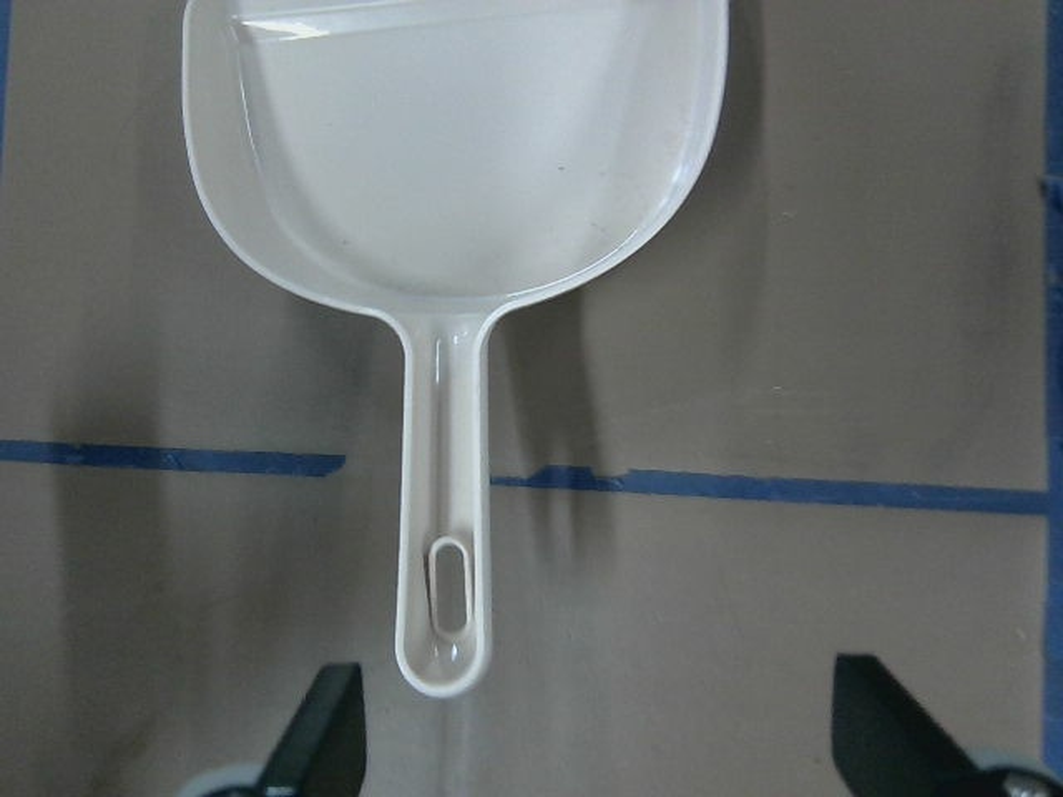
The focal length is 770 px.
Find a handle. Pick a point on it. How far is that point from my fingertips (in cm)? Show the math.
Where the fingertips would meet: pixel (591, 676), depth: about 16.0 cm
Handle: pixel (452, 435), depth: about 23.7 cm
Ahead = object depth - fingertip depth = 23.7 - 16.0 = 7.7 cm
Right of the fingertips: about -3.7 cm
Down from the fingertips: about -4.6 cm
Distance = sqrt(ahead^2 + right^2 + down^2) = sqrt(7.7^2 + (-3.7)^2 + (-4.6)^2) = 9.7 cm
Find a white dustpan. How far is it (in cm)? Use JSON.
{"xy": [429, 166], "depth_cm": 30.2}
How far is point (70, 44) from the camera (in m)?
0.323
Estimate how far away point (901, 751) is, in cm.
11.9
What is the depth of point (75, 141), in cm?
31.9
